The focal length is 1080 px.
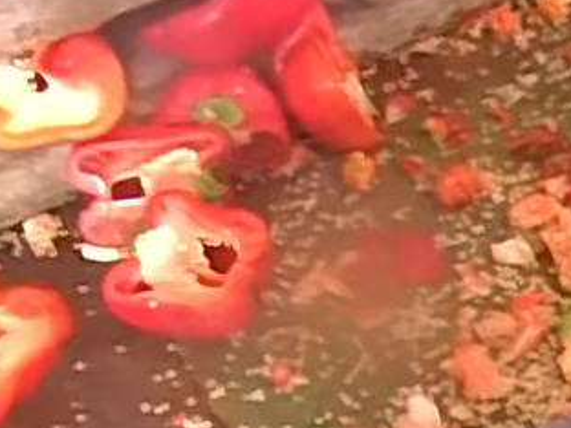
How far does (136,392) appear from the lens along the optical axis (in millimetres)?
558

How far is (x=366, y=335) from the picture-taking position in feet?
1.86

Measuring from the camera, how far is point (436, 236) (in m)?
0.61

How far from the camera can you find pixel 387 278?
587 mm

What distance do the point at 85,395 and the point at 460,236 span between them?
0.738 ft

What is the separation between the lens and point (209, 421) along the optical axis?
542 millimetres

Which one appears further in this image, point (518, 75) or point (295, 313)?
point (518, 75)

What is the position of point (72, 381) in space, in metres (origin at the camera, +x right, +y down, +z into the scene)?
(-0.111, 0.087, 0.563)

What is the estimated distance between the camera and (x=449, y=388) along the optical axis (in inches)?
21.35

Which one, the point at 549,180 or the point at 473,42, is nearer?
the point at 549,180

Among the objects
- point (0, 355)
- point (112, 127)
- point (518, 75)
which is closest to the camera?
point (0, 355)

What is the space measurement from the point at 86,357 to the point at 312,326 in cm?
12.0

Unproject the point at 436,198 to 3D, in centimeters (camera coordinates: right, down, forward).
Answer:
(8.8, -0.9, 62.8)

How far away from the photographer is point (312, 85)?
625mm

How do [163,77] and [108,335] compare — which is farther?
[163,77]

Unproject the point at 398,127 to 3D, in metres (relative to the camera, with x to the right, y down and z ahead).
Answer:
(0.070, -0.054, 0.670)

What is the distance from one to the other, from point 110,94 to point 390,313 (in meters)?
0.19

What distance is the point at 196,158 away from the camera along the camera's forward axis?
23.71 inches

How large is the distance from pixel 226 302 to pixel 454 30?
294 millimetres

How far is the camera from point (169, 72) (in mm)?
651

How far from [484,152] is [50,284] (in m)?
0.27

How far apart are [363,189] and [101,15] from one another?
178 mm

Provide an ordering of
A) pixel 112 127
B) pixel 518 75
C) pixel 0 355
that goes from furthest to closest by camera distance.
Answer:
pixel 518 75 > pixel 112 127 > pixel 0 355
